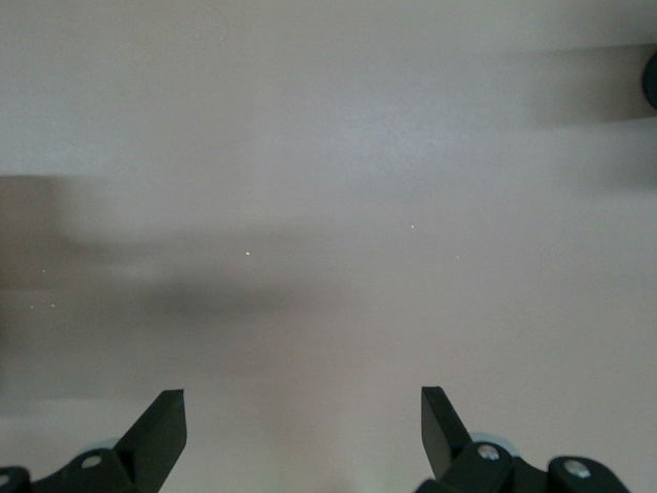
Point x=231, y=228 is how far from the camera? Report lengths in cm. 59.3 cm
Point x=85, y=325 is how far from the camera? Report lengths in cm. 62.2 cm
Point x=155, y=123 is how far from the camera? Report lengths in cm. 56.9 cm
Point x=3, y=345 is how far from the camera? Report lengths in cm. 62.9 cm
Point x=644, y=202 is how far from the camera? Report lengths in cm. 57.6 cm
